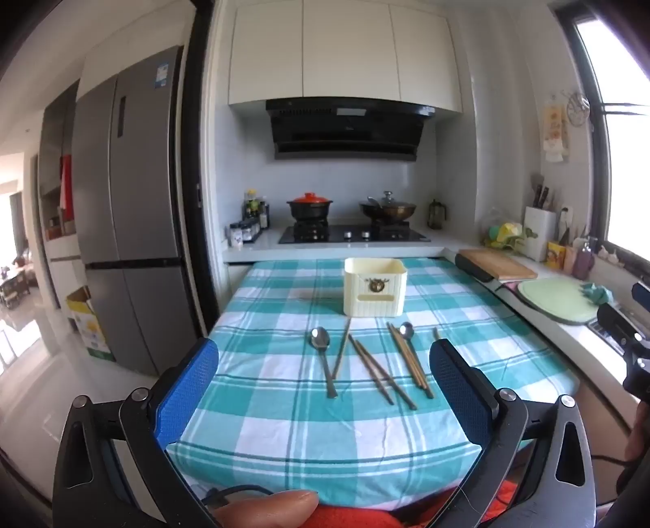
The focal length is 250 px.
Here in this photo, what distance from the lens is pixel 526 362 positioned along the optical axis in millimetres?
401

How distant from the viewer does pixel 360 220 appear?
1623 mm

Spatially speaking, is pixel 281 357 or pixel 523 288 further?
pixel 523 288

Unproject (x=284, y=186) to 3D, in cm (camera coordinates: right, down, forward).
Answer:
(-24.3, -52.9, 154.0)

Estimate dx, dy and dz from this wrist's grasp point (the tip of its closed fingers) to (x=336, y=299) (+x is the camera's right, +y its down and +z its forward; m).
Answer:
(0.043, 0.058, 0.622)

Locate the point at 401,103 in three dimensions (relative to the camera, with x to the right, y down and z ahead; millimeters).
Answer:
(405, -857, 1051)

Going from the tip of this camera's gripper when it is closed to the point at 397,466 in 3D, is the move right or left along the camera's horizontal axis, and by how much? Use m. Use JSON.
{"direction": "right", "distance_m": 0.105}

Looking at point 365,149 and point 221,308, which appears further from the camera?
point 365,149

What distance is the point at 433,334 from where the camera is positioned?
1.852 ft

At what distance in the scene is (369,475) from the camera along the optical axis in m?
0.25

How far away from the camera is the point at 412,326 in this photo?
0.57m

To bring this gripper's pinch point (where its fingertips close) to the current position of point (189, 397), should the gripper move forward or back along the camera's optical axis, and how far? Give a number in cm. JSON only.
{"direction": "back", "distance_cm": 5.1}

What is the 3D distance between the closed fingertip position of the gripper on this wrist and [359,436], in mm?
290

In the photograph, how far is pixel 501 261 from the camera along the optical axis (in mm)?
814

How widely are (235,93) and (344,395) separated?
135.3 cm

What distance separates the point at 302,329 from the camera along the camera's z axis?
609 mm

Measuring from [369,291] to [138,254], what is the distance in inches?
43.41

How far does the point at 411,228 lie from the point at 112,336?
82.98 inches

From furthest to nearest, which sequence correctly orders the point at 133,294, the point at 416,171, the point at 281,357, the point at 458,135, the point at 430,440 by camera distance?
1. the point at 416,171
2. the point at 458,135
3. the point at 133,294
4. the point at 281,357
5. the point at 430,440

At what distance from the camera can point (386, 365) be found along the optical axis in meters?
0.47

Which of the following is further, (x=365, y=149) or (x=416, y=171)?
(x=416, y=171)

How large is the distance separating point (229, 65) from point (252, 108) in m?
0.30

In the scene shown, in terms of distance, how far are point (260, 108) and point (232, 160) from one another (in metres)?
0.34

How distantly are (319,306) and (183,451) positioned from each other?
52.6 centimetres

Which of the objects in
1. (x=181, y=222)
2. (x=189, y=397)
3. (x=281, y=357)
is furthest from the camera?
(x=181, y=222)

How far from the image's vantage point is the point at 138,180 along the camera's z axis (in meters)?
0.88

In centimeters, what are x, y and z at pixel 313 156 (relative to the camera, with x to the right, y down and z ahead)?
(-5.8, -68.2, 141.6)
